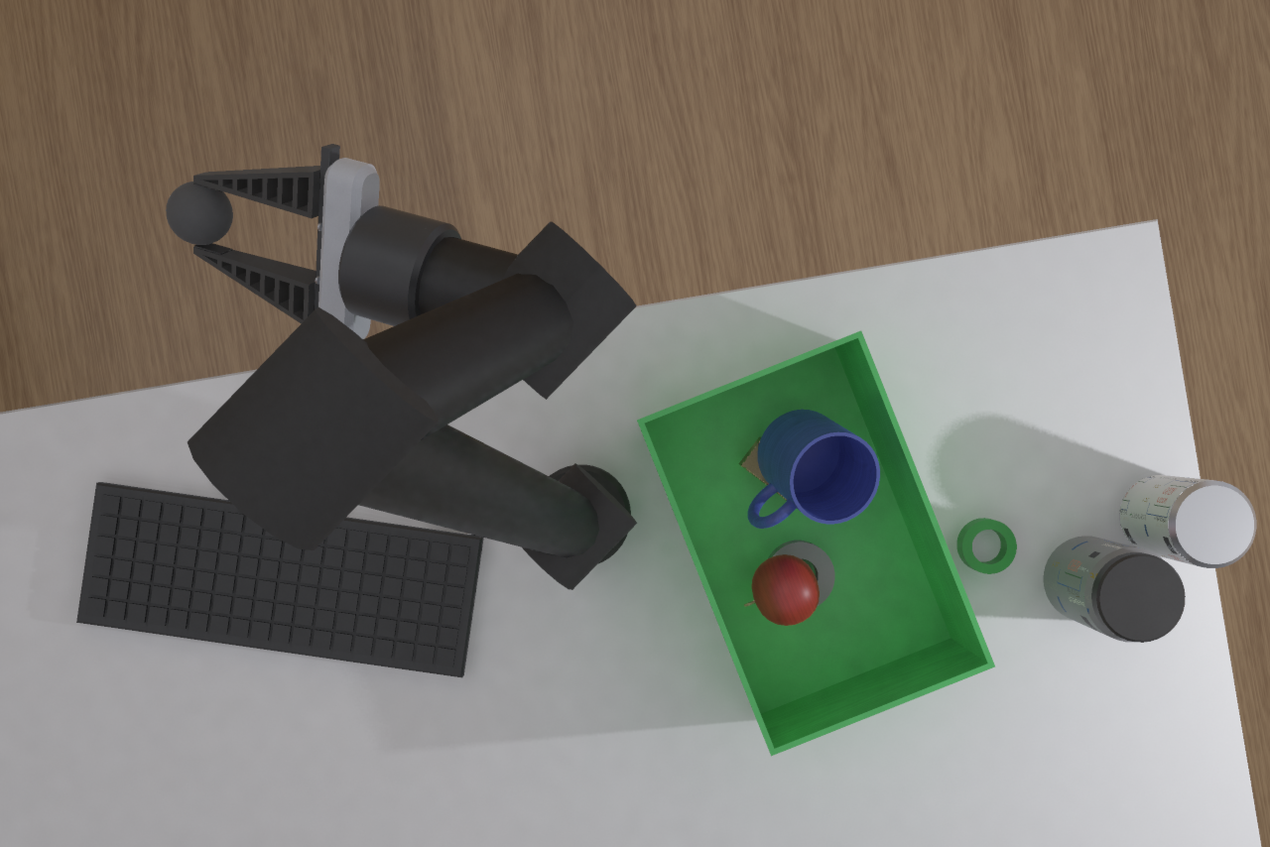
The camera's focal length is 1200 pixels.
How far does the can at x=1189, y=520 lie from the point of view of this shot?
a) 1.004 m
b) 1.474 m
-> a) 1.004 m
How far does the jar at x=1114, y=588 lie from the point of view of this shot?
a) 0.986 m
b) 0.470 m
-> a) 0.986 m
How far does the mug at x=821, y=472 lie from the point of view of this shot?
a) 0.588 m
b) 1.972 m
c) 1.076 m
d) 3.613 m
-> c) 1.076 m
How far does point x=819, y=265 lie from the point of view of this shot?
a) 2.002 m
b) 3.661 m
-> a) 2.002 m
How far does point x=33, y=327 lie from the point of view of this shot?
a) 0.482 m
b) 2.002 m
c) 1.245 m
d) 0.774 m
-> b) 2.002 m
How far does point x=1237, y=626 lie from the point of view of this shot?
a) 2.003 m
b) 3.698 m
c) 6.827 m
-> a) 2.003 m
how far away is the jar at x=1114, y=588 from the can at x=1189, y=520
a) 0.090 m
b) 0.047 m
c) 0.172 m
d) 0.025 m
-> a) 0.090 m
